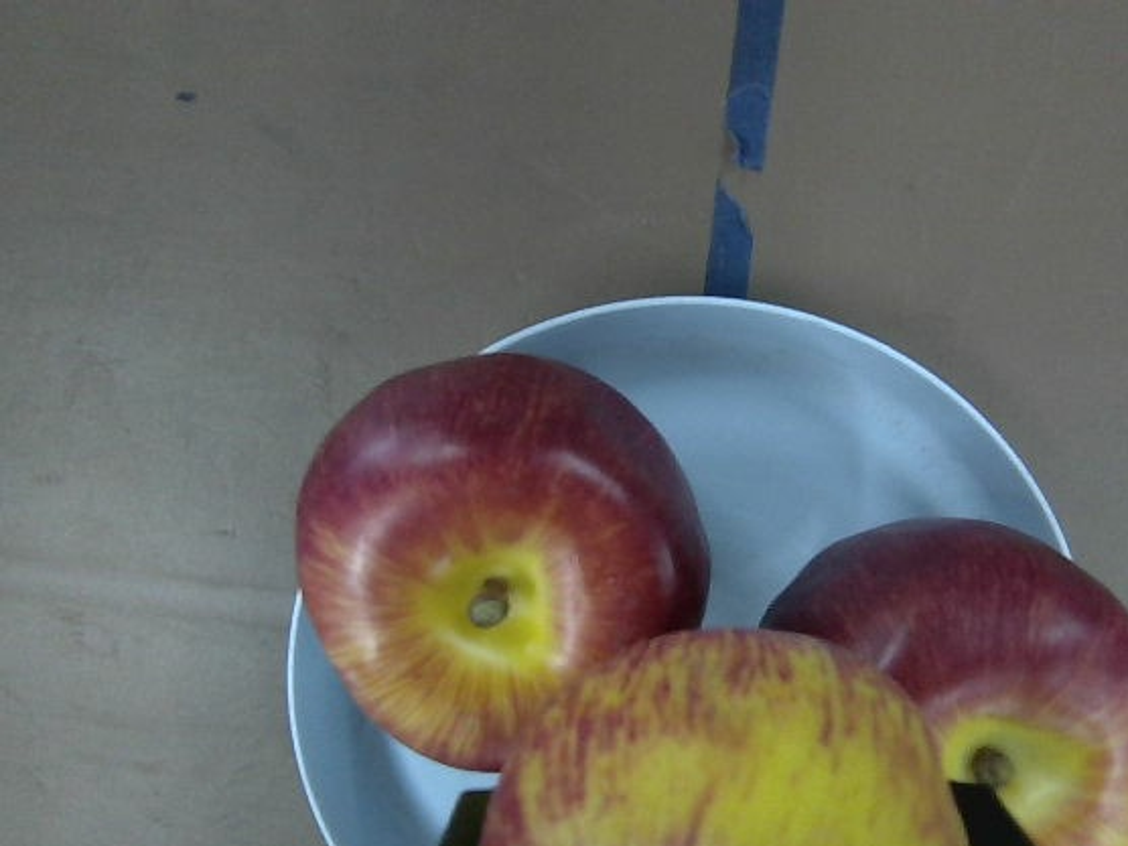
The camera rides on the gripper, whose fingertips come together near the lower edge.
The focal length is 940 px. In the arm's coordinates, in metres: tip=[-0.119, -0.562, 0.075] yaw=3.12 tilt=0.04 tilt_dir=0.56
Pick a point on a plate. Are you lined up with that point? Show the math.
Plate: at (808, 435)
Spot straight below the gripper: (711, 685)
Gap right in the picture ≈ 0.024 m
Gap up in the picture ≈ 0.064 m
Picture right, in the arm's axes = (cos(yaw), sin(yaw)) = (cos(3.12), sin(3.12)) = (-1.000, 0.022)
Picture up, in the arm's axes = (-sin(yaw), cos(yaw)) = (-0.022, -1.000)
Move = gap right × picture right + gap up × picture up = 0.024 × (-1.000, 0.022) + 0.064 × (-0.022, -1.000) = (-0.025, -0.063) m
Goal = tip + move = (-0.119, -0.562) + (-0.025, -0.063) = (-0.144, -0.625) m
Distance to move = √((-0.025)² + (-0.063)²) = 0.068 m
Lined up (within 0.02 m)? 0.068 ≥ 0.02, so no
